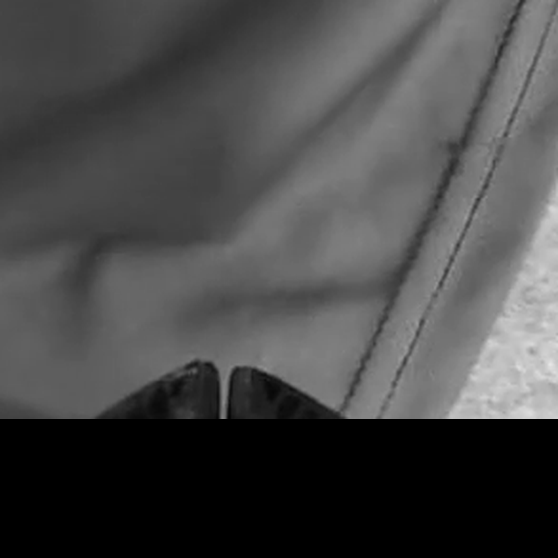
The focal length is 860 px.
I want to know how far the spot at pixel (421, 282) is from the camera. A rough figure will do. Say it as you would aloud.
one hundred fifty-nine millimetres
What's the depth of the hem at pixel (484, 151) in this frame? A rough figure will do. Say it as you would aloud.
one hundred fifty-eight millimetres
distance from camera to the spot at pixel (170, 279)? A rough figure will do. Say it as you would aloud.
one hundred sixty-one millimetres
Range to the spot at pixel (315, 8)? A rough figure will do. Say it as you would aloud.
one hundred fifty-seven millimetres
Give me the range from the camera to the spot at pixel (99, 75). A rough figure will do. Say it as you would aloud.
one hundred sixty-three millimetres
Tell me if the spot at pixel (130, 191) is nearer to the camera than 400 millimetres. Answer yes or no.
yes
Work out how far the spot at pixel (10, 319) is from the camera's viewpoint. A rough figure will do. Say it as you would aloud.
one hundred sixty-three millimetres
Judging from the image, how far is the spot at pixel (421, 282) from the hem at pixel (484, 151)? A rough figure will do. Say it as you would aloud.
twenty-seven millimetres
